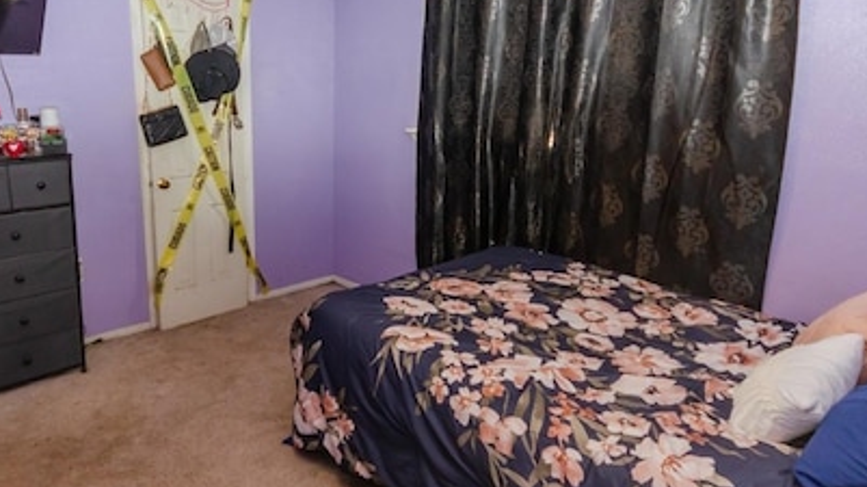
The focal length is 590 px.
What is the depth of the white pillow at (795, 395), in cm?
150.8
